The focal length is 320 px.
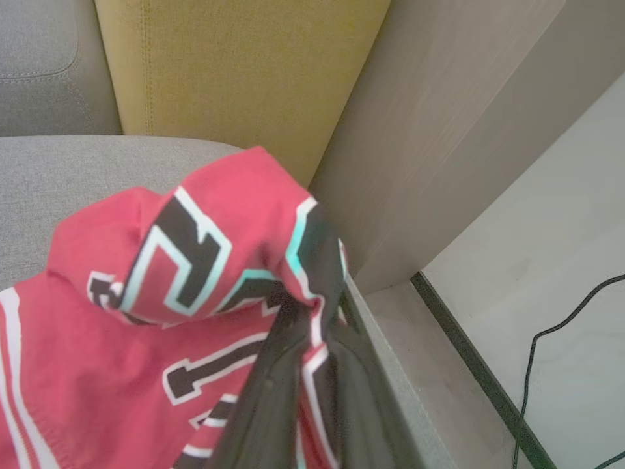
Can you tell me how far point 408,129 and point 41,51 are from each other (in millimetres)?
473

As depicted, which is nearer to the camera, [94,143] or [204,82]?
[94,143]

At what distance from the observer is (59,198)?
0.746 feet

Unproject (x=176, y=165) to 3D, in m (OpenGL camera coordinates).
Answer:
(-0.125, 0.063, -0.301)

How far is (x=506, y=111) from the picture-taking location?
1.283 ft

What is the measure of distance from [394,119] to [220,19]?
0.255 meters

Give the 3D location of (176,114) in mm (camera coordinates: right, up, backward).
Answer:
(-167, 146, -405)

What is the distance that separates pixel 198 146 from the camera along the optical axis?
33.8 cm

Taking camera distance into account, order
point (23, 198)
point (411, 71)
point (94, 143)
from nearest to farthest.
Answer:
point (23, 198)
point (94, 143)
point (411, 71)

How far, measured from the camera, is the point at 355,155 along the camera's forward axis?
0.550 metres

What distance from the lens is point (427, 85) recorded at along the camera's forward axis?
418 millimetres

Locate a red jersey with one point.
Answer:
(189,260)

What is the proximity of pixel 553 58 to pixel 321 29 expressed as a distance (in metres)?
0.256

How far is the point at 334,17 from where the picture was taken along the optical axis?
37.9cm

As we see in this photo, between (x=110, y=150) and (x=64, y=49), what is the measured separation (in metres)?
0.246

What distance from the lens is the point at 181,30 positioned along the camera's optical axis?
33.9 cm

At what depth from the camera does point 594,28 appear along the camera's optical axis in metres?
0.337

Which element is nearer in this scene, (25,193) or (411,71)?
(25,193)
